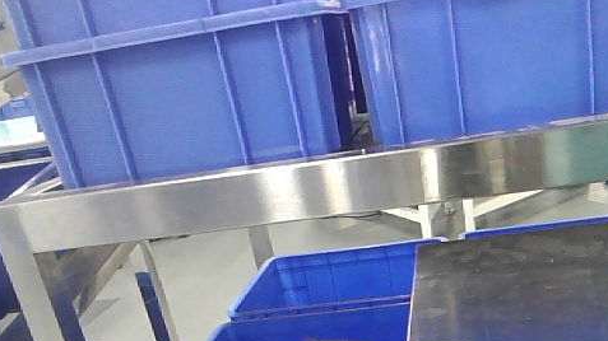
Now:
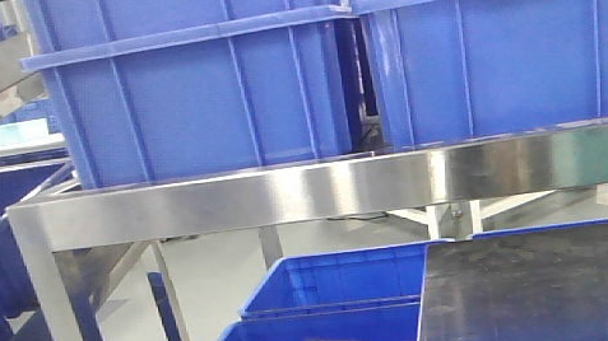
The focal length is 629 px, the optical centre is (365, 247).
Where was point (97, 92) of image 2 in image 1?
[78, 89]
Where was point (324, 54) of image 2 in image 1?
[312, 50]
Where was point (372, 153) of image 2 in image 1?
[363, 151]
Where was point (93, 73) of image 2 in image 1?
[74, 69]
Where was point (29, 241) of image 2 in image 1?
[10, 242]
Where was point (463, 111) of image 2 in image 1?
[454, 108]
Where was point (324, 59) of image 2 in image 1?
[312, 55]
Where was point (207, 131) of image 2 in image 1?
[192, 129]
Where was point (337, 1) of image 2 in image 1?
out of view
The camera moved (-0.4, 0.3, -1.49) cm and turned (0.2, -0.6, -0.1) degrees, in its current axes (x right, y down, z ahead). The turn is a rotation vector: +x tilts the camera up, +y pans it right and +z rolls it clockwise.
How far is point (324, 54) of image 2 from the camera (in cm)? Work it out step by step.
In image 1: (312, 50)
Lens distortion: small
Without the rotation = (312, 50) rotated by (-0.2, 0.6, 0.1) degrees = (319, 52)
Shift in x = 319 - 324 = -5 px, too small to triangulate
Depth by eye ≈ 67.2 cm
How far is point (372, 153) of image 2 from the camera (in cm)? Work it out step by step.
In image 1: (363, 151)
Lens distortion: small
Without the rotation = (363, 151) rotated by (-0.2, 0.6, 0.1) degrees = (370, 153)
Shift in x = 370 - 372 = -2 px, too small to triangulate
Depth by eye ≈ 69.1 cm
